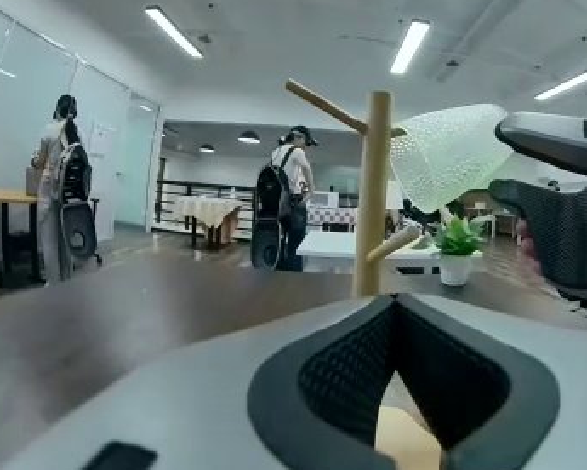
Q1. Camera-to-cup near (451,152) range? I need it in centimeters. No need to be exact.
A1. 16 cm

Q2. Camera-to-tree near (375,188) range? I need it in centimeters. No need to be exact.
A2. 17 cm

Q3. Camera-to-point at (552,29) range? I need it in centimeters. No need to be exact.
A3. 147 cm

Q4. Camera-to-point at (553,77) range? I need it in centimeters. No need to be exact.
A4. 222 cm

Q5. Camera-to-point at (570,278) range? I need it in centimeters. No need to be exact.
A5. 12 cm

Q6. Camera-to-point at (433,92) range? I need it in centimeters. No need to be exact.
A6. 386 cm

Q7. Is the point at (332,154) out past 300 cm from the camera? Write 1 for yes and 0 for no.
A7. 1

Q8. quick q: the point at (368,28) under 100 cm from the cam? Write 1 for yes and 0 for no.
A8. 0

